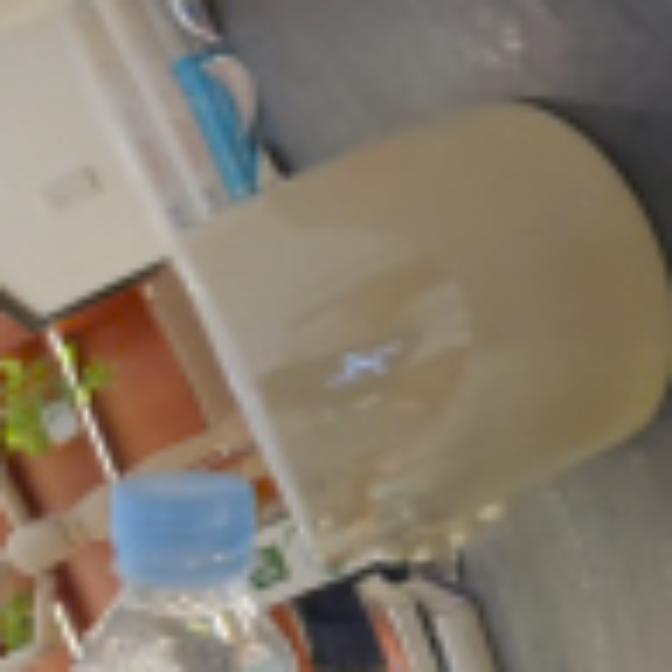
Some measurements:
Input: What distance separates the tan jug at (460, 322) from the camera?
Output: 100 millimetres
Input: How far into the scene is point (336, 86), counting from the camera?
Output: 232 millimetres
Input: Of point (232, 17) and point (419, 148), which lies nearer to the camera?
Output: point (419, 148)
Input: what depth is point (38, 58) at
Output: 617 millimetres
